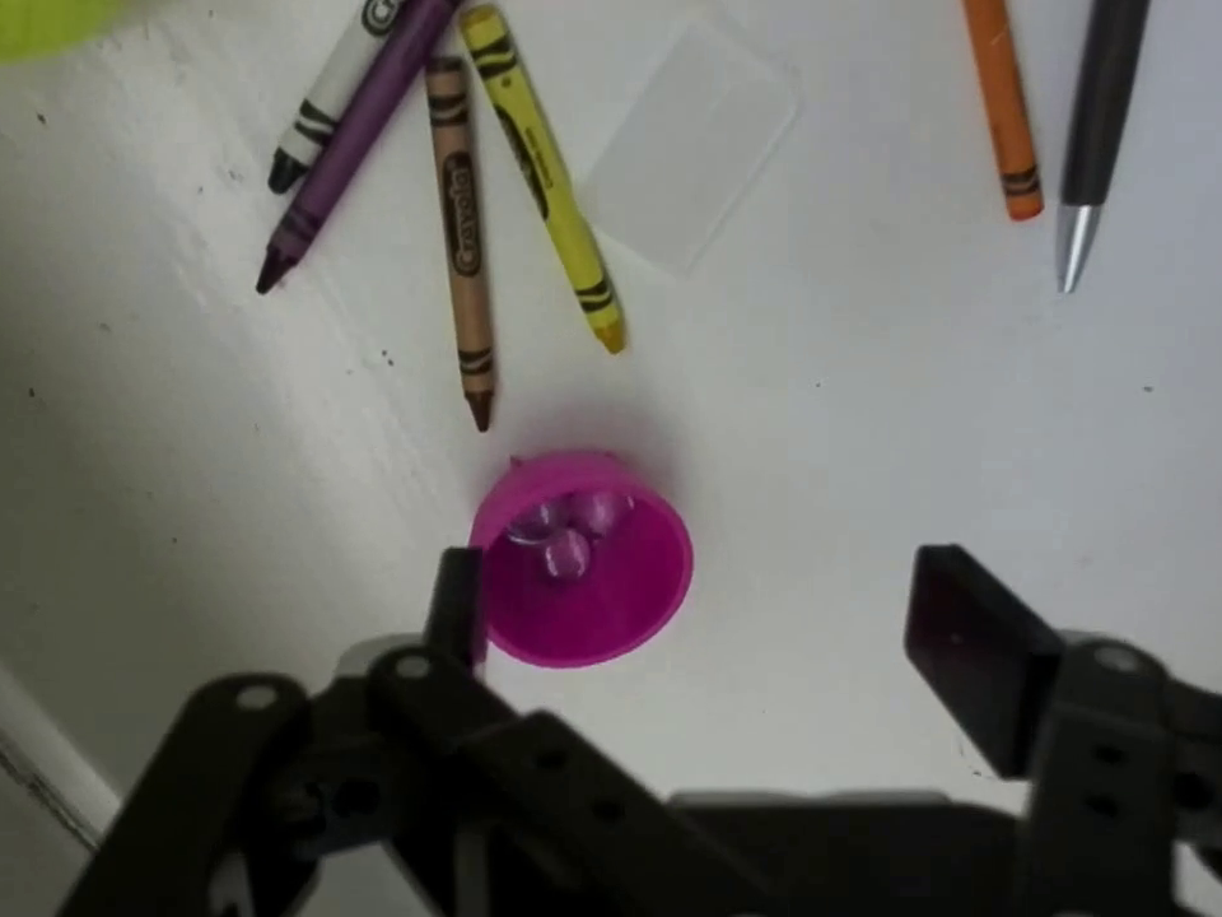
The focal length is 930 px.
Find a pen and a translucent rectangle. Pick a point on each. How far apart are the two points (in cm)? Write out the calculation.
Pen: at (1099, 116), depth ≈ 22.8 cm
Translucent rectangle: at (693, 147), depth ≈ 22.4 cm
Gap across the image ≈ 10.0 cm
Depth gap = 22.8 - 22.4 = 0.4 cm
Distance = sqrt(gap across the image^2 + depth gap^2) = sqrt(10.0^2 + 0.4^2) = 10.0 cm
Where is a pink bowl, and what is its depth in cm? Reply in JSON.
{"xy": [600, 613], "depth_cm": 25.8}
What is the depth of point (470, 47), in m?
0.202
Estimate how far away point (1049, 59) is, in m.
0.228
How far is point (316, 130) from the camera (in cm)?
20.3
